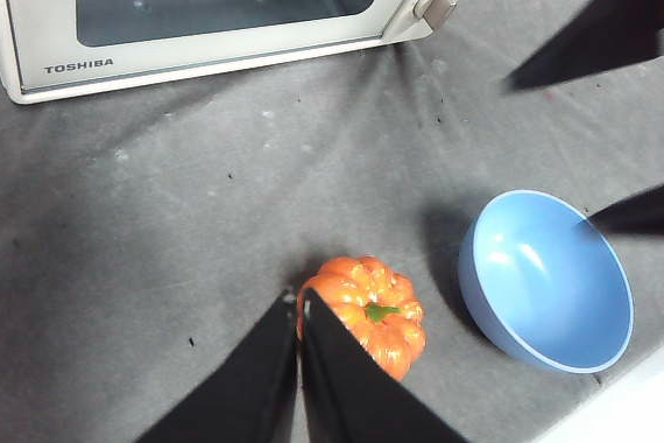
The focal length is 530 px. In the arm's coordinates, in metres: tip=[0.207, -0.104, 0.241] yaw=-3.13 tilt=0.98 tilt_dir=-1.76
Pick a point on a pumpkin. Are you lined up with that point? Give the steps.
Pumpkin: pixel (373, 313)
Going straight down, the gripper lands at: (192, 428)
Error right in the image: about 0.094 m
Error up in the image: about 0.057 m
Image right, in the arm's axes = (cos(yaw), sin(yaw)) = (cos(-3.13), sin(-3.13)) = (-1.000, -0.012)
Image up, in the arm's axes = (-sin(yaw), cos(yaw)) = (0.012, -1.000)
Move = error right * image right + error up * image up = 0.094 * (-1.000, -0.012) + 0.057 * (0.012, -1.000) = (-0.093, -0.058) m
Goal = tip + move = (0.207, -0.104) + (-0.093, -0.058) = (0.114, -0.162) m
Length of the move = sqrt((-0.093)^2 + (-0.058)^2) = 0.110 m
Lined up (within 0.02 m)? 0.110 >= 0.02, so no
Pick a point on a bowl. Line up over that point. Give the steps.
Bowl: pixel (548, 296)
Going straight down, the gripper lands at: (192, 428)
Error right in the image: about 0.278 m
Error up in the image: about 0.111 m
Image right, in the arm's axes = (cos(yaw), sin(yaw)) = (cos(-3.13), sin(-3.13)) = (-1.000, -0.012)
Image up, in the arm's axes = (-sin(yaw), cos(yaw)) = (0.012, -1.000)
Move = error right * image right + error up * image up = 0.278 * (-1.000, -0.012) + 0.111 * (0.012, -1.000) = (-0.277, -0.114) m
Goal = tip + move = (0.207, -0.104) + (-0.277, -0.114) = (-0.070, -0.218) m
Length of the move = sqrt((-0.277)^2 + (-0.114)^2) = 0.300 m
Lined up already (within 0.02 m)? 0.300 >= 0.02, so no
